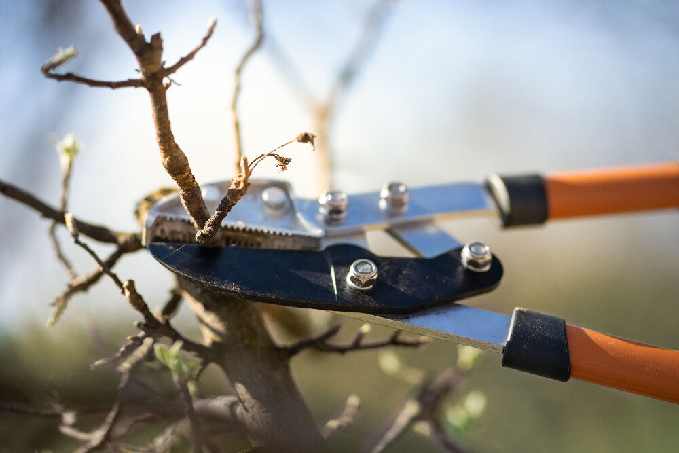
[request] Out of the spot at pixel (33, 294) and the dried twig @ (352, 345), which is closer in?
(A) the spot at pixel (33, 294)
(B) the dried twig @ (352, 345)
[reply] B
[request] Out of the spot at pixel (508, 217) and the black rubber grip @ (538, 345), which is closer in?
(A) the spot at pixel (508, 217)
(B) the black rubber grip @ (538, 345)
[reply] B
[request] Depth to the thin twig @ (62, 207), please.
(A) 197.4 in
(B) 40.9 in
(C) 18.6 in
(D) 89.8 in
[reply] C
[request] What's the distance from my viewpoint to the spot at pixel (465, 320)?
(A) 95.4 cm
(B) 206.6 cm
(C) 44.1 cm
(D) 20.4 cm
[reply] C
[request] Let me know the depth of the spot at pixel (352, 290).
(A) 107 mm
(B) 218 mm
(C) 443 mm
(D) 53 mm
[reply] C
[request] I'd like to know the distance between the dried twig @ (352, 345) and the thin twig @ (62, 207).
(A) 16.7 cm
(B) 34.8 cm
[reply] A
